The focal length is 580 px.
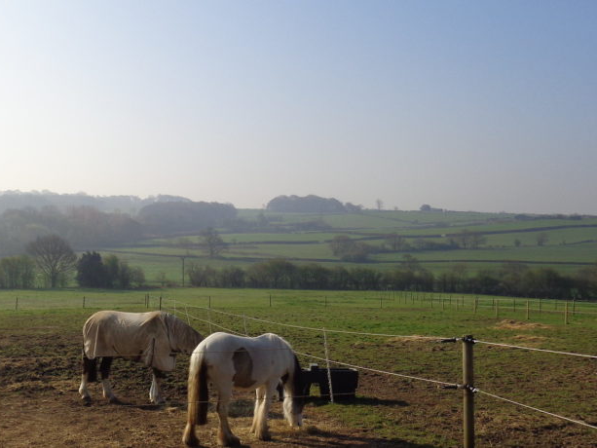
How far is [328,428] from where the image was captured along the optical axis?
9.14m

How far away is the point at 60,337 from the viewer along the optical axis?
1854 centimetres

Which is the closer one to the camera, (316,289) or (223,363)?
(223,363)

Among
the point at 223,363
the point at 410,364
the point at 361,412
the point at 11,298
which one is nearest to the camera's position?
the point at 223,363

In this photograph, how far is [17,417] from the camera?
30.7 ft

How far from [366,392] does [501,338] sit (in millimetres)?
11397

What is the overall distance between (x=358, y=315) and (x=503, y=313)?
9567mm

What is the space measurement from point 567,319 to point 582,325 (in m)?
3.14

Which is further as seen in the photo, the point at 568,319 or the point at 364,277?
the point at 364,277

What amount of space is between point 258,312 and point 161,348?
22.0 m

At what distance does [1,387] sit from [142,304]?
2745 centimetres

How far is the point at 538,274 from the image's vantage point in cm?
6334

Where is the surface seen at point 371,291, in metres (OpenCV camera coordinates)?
(7.76, 7.39, 64.62)

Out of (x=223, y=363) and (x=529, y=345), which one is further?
(x=529, y=345)

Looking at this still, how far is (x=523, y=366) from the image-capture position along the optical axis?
46.6 ft

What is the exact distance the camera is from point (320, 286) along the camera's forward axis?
227ft

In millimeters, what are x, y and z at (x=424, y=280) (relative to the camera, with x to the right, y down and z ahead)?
(13728, 6247, 66652)

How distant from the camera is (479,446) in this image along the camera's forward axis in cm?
830

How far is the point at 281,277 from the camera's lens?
229ft

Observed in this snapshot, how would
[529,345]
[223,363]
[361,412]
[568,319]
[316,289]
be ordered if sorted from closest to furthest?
[223,363] < [361,412] < [529,345] < [568,319] < [316,289]

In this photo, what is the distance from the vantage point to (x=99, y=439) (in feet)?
27.4

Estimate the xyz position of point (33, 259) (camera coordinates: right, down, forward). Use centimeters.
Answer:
(-3069, 416, 6458)

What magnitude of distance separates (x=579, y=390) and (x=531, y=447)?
13.6 feet
